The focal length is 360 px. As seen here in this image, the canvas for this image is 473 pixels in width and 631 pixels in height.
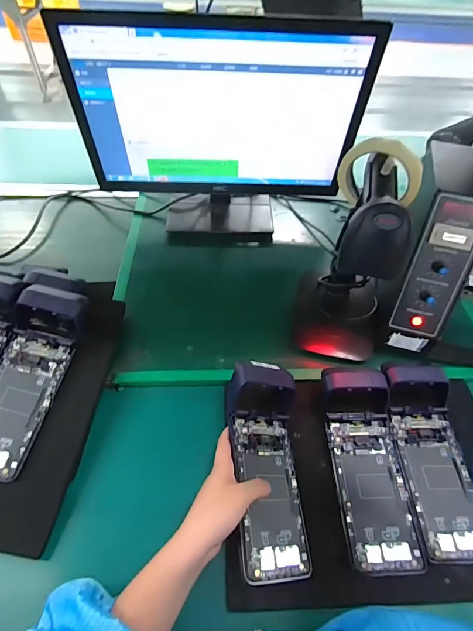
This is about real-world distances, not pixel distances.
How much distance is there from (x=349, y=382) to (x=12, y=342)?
16.95 inches

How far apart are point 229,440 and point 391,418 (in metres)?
0.218

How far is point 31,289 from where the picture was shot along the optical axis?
1.508 ft

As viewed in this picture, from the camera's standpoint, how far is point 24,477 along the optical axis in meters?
0.398

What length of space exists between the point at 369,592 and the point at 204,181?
24.91 inches

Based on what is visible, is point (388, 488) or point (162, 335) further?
point (162, 335)

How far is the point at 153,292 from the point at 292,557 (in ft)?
1.371

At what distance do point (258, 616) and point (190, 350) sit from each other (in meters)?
0.315

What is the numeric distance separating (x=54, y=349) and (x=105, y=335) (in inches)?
3.11

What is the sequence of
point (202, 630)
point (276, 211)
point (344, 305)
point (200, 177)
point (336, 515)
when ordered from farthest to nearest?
point (276, 211), point (200, 177), point (344, 305), point (336, 515), point (202, 630)

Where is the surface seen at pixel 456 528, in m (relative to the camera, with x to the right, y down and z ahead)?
(0.239, 0.232, 0.392)

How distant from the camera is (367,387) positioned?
17.87 inches

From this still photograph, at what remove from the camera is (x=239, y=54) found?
0.523 meters

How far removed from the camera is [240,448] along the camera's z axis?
406 millimetres

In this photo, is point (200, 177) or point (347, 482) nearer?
point (347, 482)

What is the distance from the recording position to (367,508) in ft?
1.321

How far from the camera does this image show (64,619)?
303 mm

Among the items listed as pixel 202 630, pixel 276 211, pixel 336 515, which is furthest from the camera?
pixel 276 211

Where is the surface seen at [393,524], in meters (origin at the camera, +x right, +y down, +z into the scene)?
(0.172, 0.228, 0.394)

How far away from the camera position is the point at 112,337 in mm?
527

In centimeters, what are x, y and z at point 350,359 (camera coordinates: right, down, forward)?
(16.6, 6.4, 52.4)

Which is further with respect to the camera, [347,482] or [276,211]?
[276,211]

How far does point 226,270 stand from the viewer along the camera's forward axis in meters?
0.693
